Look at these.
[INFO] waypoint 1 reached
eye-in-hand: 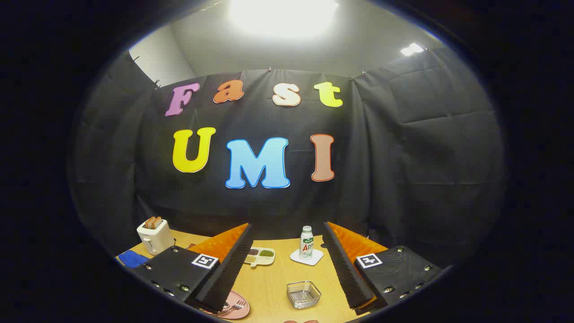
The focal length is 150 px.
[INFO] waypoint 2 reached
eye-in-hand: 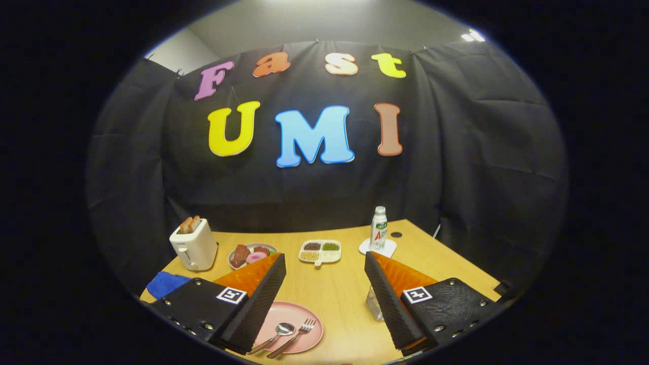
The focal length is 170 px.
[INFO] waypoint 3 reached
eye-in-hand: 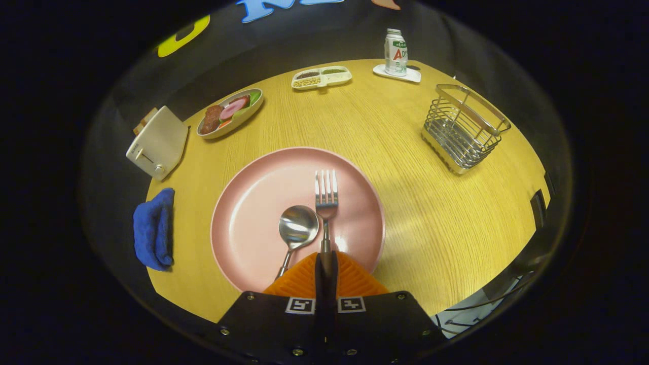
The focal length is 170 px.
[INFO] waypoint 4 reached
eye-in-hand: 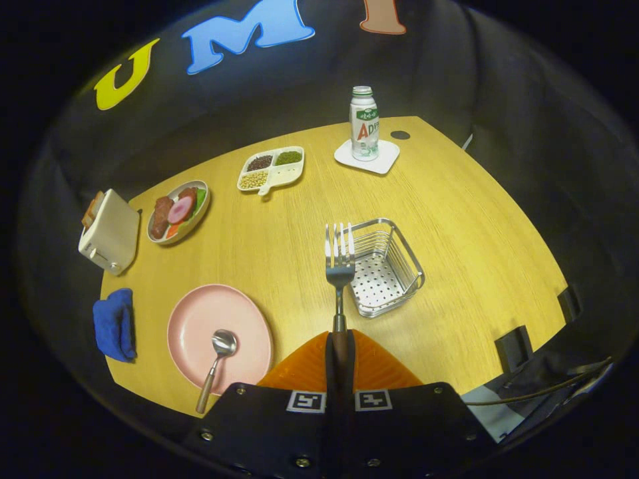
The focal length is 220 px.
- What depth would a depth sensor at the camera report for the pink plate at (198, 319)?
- 11.8in
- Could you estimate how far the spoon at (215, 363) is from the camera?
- 9.7in
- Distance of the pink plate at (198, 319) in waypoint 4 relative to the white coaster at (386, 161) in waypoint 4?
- 19.9in
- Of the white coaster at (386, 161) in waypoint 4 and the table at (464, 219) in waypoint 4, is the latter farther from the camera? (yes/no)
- no
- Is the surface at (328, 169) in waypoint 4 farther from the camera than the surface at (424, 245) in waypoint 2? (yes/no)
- no
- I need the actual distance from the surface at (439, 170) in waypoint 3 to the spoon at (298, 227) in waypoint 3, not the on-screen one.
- 7.9in
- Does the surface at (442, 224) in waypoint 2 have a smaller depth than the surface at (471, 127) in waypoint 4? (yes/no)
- no
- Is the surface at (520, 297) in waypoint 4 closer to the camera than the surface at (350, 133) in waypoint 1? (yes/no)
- yes
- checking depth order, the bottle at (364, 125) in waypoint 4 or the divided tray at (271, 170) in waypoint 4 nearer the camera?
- the bottle
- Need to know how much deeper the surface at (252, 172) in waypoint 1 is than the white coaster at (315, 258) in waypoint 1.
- 9.2in
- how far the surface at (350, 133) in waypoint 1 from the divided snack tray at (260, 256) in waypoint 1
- 37.8in
